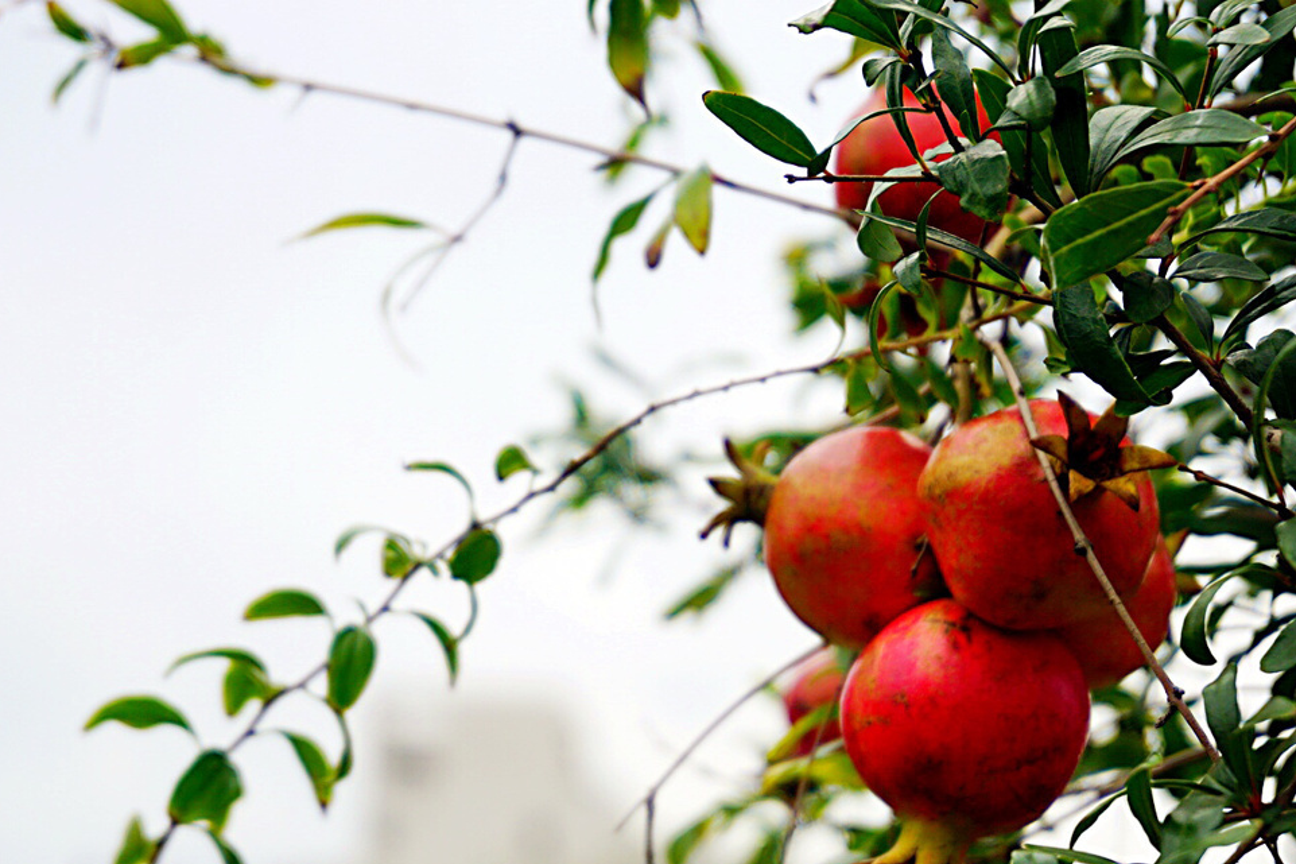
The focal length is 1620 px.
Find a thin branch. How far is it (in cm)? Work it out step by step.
Location: (505, 127)
Opposite edges: (190, 58), (839, 213)
Span in pixels = sqrt((839 - 190)^2 + (213 - 58)^2) = 667 px
True span: about 29.9 cm
Depth = focal length * true span / span in pixels = 1620 * 29.9 / 667 = 72.6 cm
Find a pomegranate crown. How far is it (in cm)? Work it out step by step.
Location: (1097, 454)
Opposite edges: (1040, 436), (1171, 467)
Span in pixels = sqrt((1171 - 1040)^2 + (467 - 436)^2) = 135 px
True span: about 4.3 cm
Depth = focal length * true span / span in pixels = 1620 * 4.3 / 135 = 51.6 cm
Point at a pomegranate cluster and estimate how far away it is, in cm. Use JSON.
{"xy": [963, 611], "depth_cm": 56.6}
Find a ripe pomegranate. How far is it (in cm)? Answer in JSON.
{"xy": [958, 739], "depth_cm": 54.7}
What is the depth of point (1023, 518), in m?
0.53
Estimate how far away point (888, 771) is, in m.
0.56
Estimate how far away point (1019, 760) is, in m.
0.55
